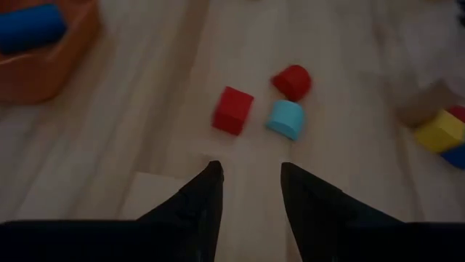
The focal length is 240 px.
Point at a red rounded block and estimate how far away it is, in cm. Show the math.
Location: (291, 82)
Edge pixels: (282, 92), (305, 69)
Span in the image = √((305 − 282)² + (92 − 69)²) = 33 px
Actual span ≈ 3.6 cm
Depth = focal length × actual span ÷ span in the image = 240 × 3.6 ÷ 33 = 26.2 cm
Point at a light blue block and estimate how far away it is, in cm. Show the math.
Location: (285, 123)
Edge pixels: (271, 112), (302, 125)
Span in the image = √((302 − 271)² + (125 − 112)²) = 34 px
Actual span ≈ 3.4 cm
Depth = focal length × actual span ÷ span in the image = 240 × 3.4 ÷ 34 = 24.0 cm
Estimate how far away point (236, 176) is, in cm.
21.5
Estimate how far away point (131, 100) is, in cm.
23.1
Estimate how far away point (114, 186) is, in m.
0.192
